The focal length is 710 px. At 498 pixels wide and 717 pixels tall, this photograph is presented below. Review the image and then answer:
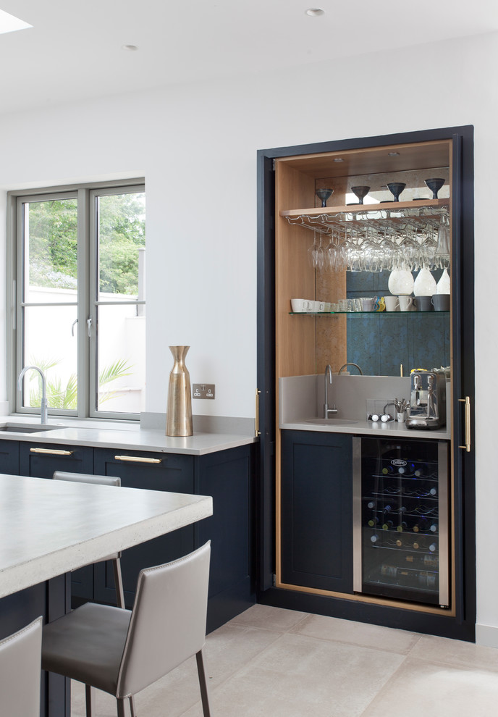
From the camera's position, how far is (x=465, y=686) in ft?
9.50

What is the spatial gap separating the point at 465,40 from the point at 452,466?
204cm

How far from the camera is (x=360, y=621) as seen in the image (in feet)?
11.8

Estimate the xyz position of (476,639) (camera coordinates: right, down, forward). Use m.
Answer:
(1.06, 1.31, 3.32)

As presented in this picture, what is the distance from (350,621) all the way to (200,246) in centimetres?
218

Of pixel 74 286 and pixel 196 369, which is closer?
pixel 196 369

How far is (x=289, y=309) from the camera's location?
3896mm

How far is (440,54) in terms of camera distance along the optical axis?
3467mm

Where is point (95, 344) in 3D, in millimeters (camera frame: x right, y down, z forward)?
(-1017, -94, 4715)

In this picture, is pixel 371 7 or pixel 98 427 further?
pixel 98 427

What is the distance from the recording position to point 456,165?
10.7 feet

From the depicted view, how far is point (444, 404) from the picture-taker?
144 inches

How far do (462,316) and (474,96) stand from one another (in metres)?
1.05

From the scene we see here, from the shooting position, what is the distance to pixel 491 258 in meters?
3.30

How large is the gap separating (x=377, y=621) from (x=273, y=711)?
39.2 inches

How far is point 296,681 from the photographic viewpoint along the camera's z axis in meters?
2.95

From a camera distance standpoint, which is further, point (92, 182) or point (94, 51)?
point (92, 182)

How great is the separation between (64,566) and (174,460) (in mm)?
1837

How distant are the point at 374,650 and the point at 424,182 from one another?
2.38m

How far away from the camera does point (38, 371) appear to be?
182 inches

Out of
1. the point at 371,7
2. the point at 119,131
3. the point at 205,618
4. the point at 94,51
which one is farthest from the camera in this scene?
the point at 119,131

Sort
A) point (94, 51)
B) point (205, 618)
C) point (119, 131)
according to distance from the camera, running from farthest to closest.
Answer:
1. point (119, 131)
2. point (94, 51)
3. point (205, 618)

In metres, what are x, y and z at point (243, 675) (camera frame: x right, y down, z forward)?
(-0.02, 1.34, 3.00)
